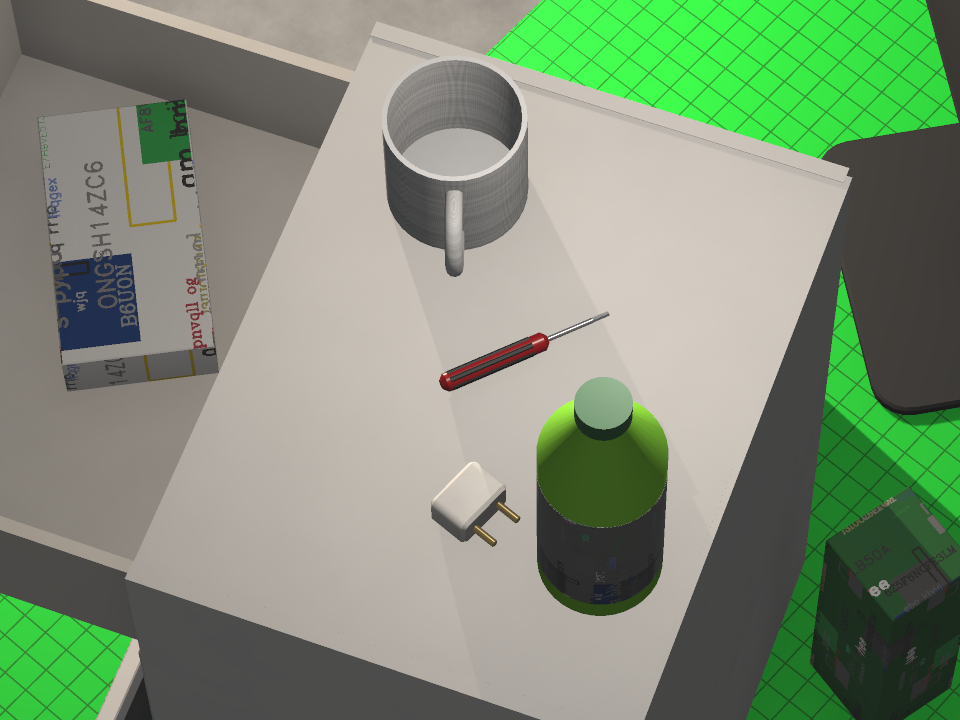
The camera sees the screwdriver near (505,357) at a depth of 2.37 metres.
In camera coordinates, the mug near (455,154) has a depth of 2.44 metres.
Between the bottle near (601,500) and the box near (126,246), the lens is nearest to the bottle.
